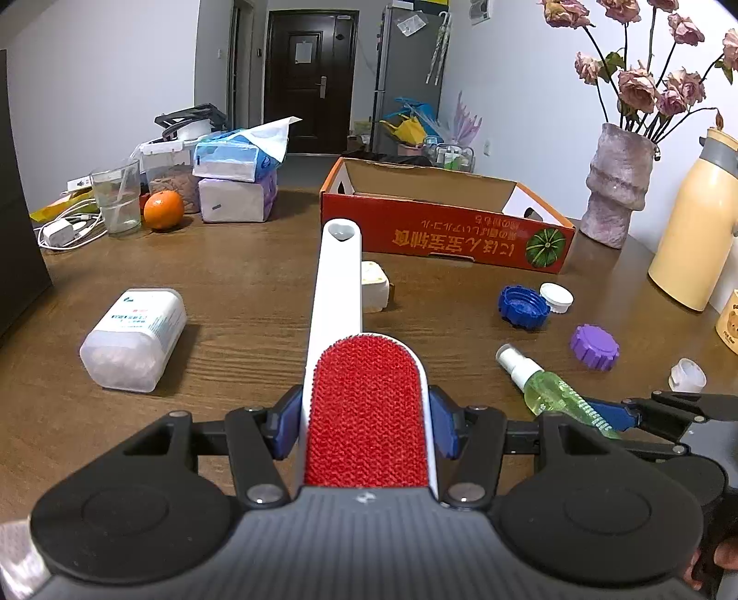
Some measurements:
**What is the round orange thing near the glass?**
Orange

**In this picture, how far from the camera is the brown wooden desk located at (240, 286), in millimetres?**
~335 millimeters

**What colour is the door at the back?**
Dark brown

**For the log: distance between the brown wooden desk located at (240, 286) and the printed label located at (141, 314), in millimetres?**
~126 millimeters

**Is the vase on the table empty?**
No, it holds pink flowers

